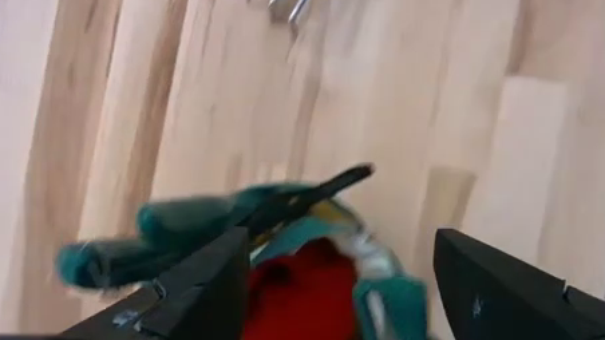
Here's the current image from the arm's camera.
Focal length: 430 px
[request] Please tell me whether the spot at x=557, y=130 or the spot at x=379, y=269 is farther from the camera.
[reply] The spot at x=557, y=130 lies farther out.
[request] closer to camera: the spot at x=230, y=260 or the spot at x=352, y=50?
[reply] the spot at x=230, y=260
[request] What is the direct line distance between the spot at x=370, y=43 and the spot at x=442, y=216? (Unit: inches)
[reply] Roughly 5.0 in in a straight line.
[request] What's the length of the vector from the spot at x=230, y=260 to the spot at x=557, y=130? (Unit: inches)
[reply] 11.2 in
